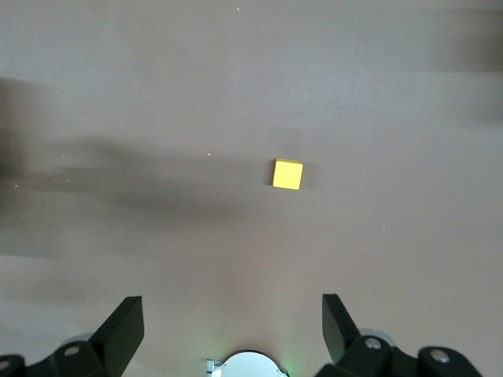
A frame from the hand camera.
**Please tell me the depth of the yellow block located at 288,169 as seen from the camera.**
570 mm

**Give me the width of the yellow block located at 288,169, please.**
50 mm

